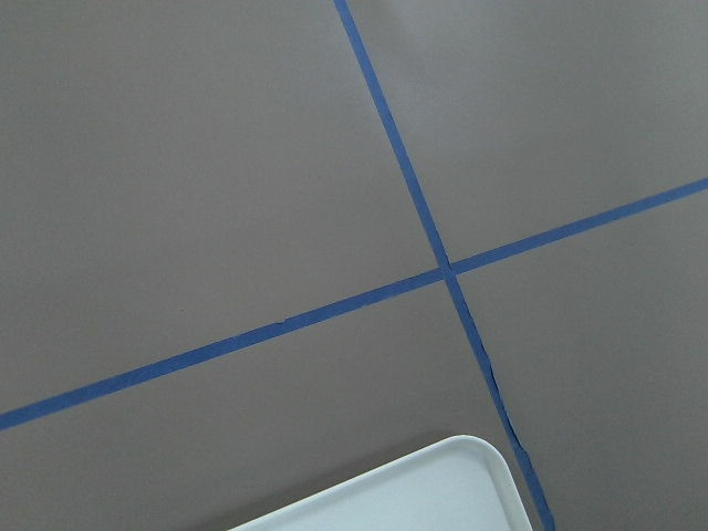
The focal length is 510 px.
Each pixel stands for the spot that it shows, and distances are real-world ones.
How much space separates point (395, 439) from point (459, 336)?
9.0cm

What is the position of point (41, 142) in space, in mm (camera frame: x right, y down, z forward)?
(-226, -91, 371)

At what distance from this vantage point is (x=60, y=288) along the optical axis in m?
0.35

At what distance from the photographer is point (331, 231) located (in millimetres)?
392

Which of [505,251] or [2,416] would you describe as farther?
[505,251]

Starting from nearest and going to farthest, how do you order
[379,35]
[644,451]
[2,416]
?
[2,416] < [644,451] < [379,35]

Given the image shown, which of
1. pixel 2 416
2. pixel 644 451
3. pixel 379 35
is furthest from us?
pixel 379 35

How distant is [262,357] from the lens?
14.24 inches

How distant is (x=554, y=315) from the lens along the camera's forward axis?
1.335ft

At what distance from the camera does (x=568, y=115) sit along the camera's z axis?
454mm

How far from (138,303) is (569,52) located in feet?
1.40

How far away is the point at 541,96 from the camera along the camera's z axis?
1.490 ft

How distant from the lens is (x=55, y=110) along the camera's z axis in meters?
0.38

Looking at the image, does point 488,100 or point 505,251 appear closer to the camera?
point 505,251

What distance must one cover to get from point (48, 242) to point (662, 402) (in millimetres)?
474

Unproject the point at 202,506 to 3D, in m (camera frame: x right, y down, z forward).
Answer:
(-0.098, 0.154, 0.333)

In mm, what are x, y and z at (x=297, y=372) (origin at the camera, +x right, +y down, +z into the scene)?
(-41, 73, 363)

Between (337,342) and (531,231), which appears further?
(531,231)

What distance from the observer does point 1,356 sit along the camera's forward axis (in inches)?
13.13

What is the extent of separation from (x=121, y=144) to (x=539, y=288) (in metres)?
0.34

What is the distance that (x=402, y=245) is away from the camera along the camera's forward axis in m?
0.40

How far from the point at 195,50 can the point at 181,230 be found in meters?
0.15

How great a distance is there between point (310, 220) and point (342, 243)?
1.19 inches
